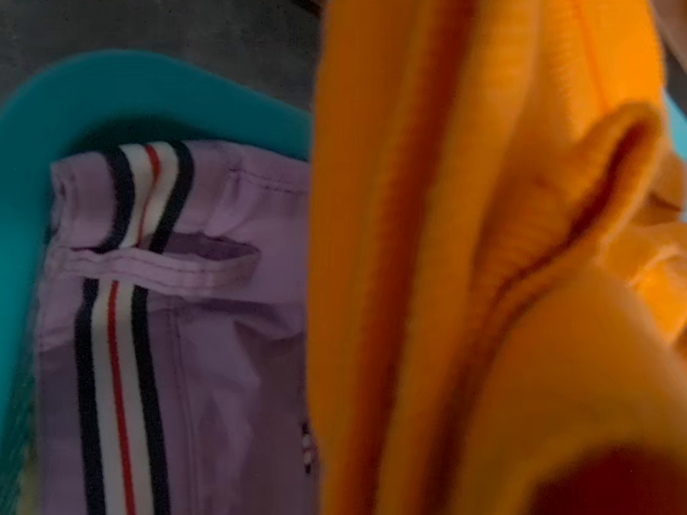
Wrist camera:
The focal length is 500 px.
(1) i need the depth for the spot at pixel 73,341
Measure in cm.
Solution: I'd say 14.4 cm.
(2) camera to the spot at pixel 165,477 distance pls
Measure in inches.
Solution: I'd estimate 5.7 in.
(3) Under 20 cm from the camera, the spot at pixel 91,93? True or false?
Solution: true
